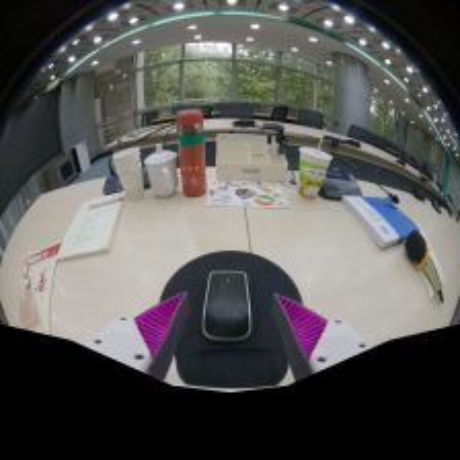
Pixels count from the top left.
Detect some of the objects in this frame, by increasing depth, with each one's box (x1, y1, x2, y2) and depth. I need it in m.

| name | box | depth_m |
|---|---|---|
| black mouse pad | [160, 251, 302, 388] | 0.174 |
| black computer mouse | [201, 271, 253, 341] | 0.221 |
| red thermos bottle | [177, 109, 205, 197] | 0.348 |
| white paper document | [57, 193, 125, 261] | 0.349 |
| green paper cup | [298, 148, 333, 199] | 0.384 |
| white lidded mug | [144, 144, 179, 197] | 0.399 |
| colorful sticker sheet | [205, 181, 290, 209] | 0.480 |
| beige box | [216, 133, 288, 183] | 0.536 |

